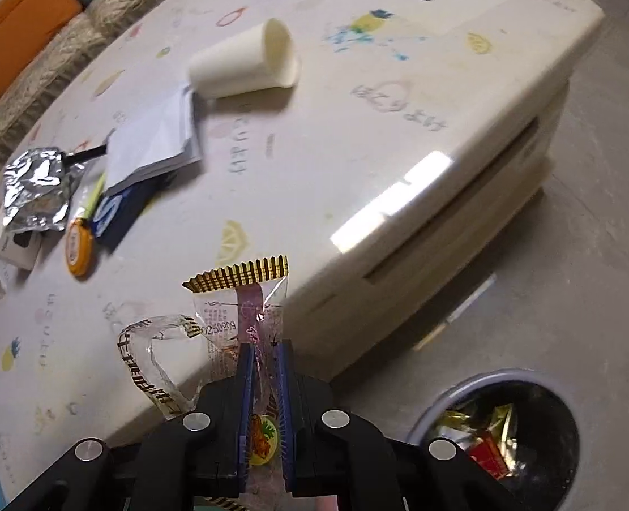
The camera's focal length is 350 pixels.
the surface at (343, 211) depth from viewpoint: 23.2cm
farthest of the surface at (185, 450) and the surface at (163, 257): the surface at (163, 257)
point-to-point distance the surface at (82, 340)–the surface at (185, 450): 27.6cm
